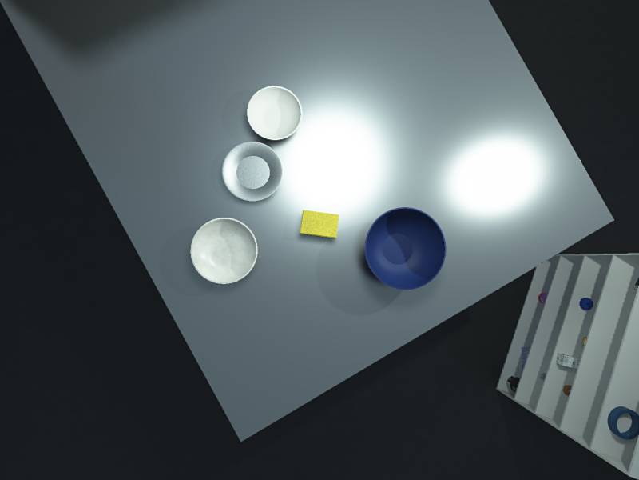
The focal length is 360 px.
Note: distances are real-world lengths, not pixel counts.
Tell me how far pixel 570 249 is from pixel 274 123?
1.76 m

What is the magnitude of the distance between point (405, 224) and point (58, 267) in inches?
66.00

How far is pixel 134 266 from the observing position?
1711mm

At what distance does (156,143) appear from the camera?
83.6 centimetres

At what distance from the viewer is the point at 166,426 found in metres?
1.68

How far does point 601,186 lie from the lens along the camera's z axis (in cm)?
187.6

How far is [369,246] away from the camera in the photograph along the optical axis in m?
0.82

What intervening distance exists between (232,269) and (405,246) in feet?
1.35

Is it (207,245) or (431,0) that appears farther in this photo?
(431,0)

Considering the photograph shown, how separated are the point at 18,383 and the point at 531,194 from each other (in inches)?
86.92

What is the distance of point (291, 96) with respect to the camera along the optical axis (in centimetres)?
83.4

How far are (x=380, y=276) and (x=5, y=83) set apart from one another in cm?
206.4

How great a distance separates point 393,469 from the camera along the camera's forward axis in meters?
1.73

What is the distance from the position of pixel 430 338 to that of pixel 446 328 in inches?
3.67

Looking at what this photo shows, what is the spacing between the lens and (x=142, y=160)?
2.728 feet

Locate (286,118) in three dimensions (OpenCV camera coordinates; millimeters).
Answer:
(-79, -292, 853)

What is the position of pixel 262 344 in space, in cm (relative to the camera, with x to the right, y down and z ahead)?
(-13.2, 24.2, 82.6)

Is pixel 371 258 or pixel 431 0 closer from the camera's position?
pixel 371 258

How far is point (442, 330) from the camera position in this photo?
1.78 metres

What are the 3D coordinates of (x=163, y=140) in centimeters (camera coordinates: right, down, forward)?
(-36.7, -23.3, 83.7)
